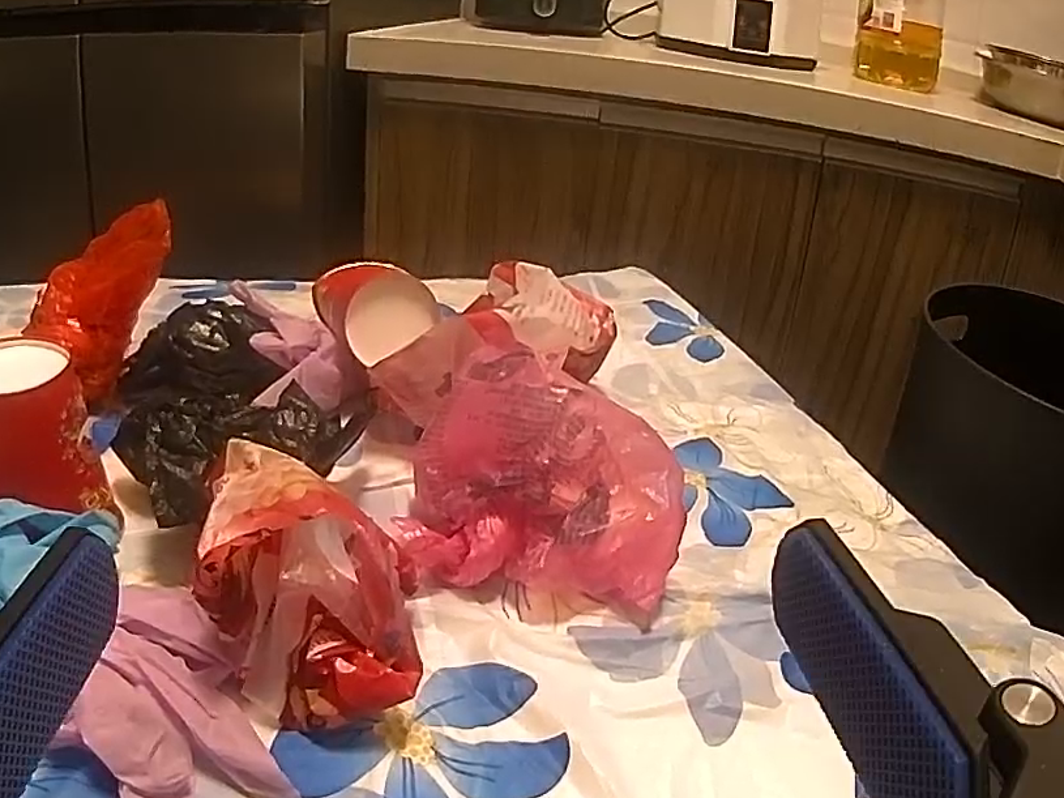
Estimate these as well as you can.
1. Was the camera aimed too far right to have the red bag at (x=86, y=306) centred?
yes
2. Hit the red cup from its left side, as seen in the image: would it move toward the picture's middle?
yes
